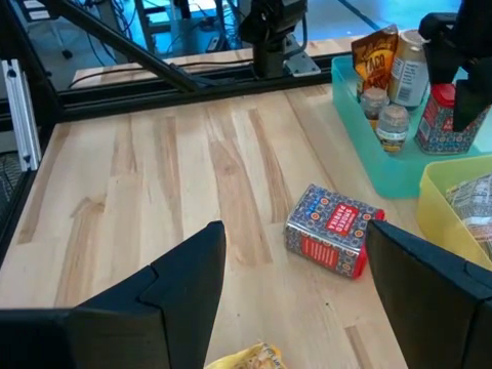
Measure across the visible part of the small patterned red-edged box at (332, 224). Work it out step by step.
Actual span ≈ 7.2 cm
Endpoints: (317, 262), (345, 196)
Apparent span = √((345 − 317)² + (262 − 196)²) = 72 px
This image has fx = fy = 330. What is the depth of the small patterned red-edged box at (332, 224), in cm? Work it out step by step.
Distance from the camera = focal length × actual span ÷ apparent span = 330 × 7.2 ÷ 72 = 33.0 cm
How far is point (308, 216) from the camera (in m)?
0.33
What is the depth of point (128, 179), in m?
0.43
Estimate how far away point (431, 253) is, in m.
0.08
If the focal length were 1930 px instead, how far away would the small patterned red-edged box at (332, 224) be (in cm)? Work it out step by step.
Distance from the camera = focal length × actual span ÷ apparent span = 1930 × 7.2 ÷ 72 = 193.0 cm
